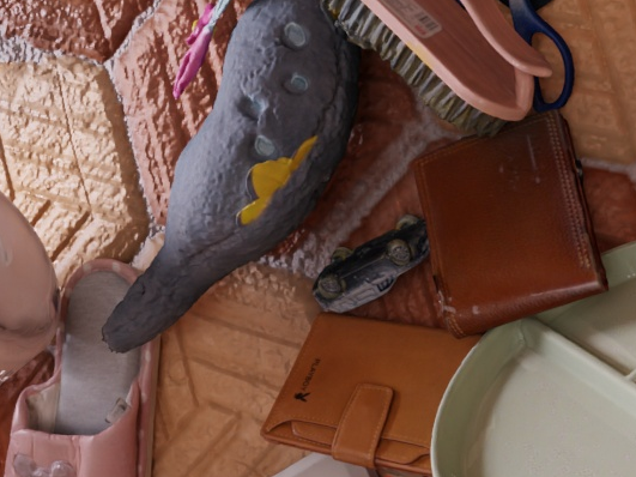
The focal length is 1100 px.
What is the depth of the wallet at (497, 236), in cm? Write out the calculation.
Edge pixels: (481, 136), (526, 317)
Actual size ~ 11.2 cm
Size in pixels = sqrt((526 - 481)**2 + (317 - 136)**2) = 187 px
Depth = focal length * actual size / size in pixels = 1100 * 11.2 / 187 = 65.9 cm
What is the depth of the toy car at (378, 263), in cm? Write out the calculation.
Edge pixels: (313, 295), (427, 236)
Actual size ~ 8.3 cm
Size in pixels = sqrt((427 - 313)**2 + (295 - 236)**2) = 128 px
Depth = focal length * actual size / size in pixels = 1100 * 8.3 / 128 = 71.3 cm
